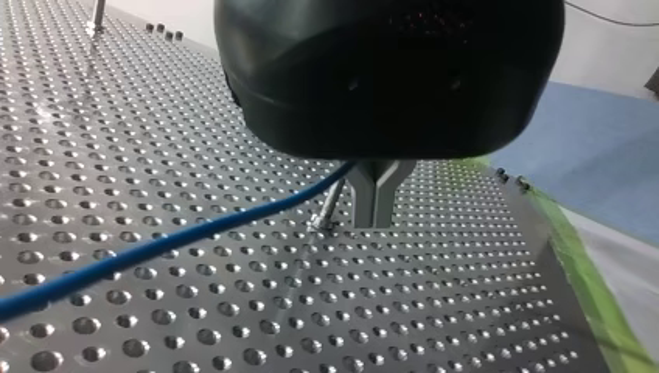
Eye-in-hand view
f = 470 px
I want to know how far the thin steel post at [327, 209] is from the camera.

I'd say 31.2 cm.

I want to know how far the perforated metal desk at [156, 117] is from the camera.

I'd say 38.0 cm.

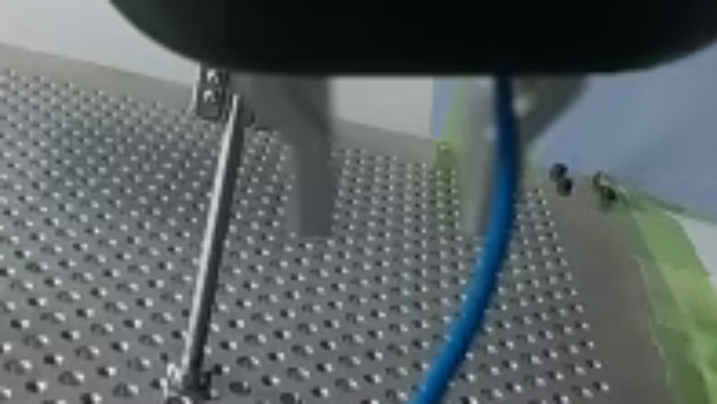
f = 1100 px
I want to know how far the spot at pixel [114, 333] is from the camera.

I'd say 43.6 cm.

I want to know how far the spot at pixel [176, 100] is from the camera.

I'd say 75.2 cm.

